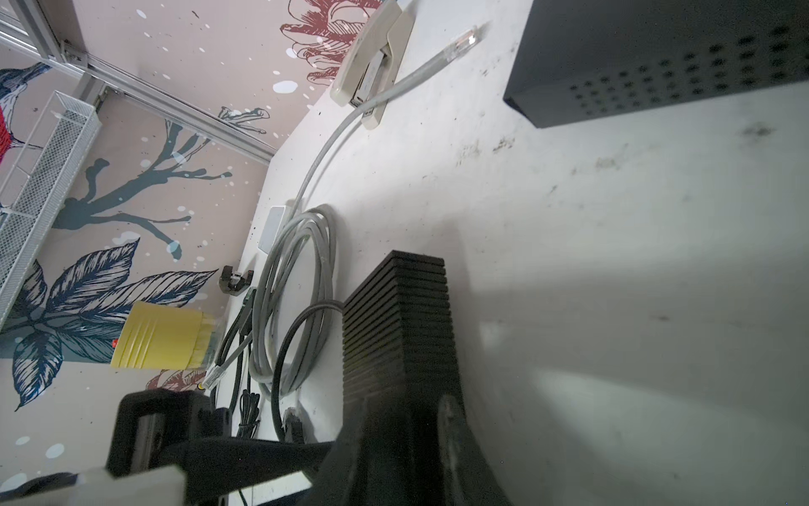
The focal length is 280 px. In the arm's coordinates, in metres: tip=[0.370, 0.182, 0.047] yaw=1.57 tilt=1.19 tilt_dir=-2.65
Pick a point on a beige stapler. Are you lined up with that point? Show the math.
Beige stapler: pixel (366, 74)
Spot straight below the gripper: (403, 410)
Error right in the image ≈ -0.062 m
Error up in the image ≈ 0.260 m
Image right, in the arm's axes = (cos(yaw), sin(yaw)) = (cos(1.57), sin(1.57)) = (0.001, 1.000)
Image up, in the arm's axes = (-sin(yaw), cos(yaw)) = (-1.000, 0.001)
Move = error right · image right + error up · image up = -0.062 · (0.001, 1.000) + 0.260 · (-1.000, 0.001) = (-0.260, -0.062) m
Target = tip + move = (0.370, 0.182) + (-0.260, -0.062) = (0.110, 0.120) m
Distance to move = √((-0.260)² + (-0.062)²) = 0.267 m
Lined up (within 0.02 m)? 0.267 ≥ 0.02, so no
